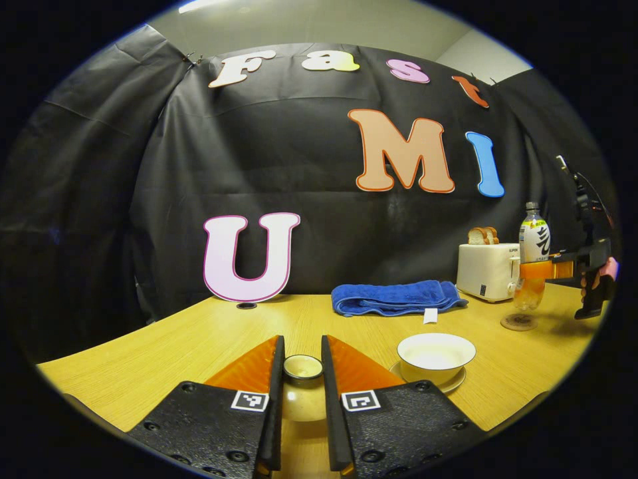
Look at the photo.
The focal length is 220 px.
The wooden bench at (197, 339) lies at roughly 27.5 centimetres from the camera.
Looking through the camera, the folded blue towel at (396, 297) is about 48.5 centimetres away.
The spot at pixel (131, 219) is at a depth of 45.2 centimetres.
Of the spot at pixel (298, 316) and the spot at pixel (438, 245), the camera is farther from the spot at pixel (438, 245).
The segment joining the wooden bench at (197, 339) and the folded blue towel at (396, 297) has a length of 44.5 centimetres.
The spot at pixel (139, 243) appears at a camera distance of 46.6 centimetres.
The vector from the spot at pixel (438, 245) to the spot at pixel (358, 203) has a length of 31.4 centimetres.
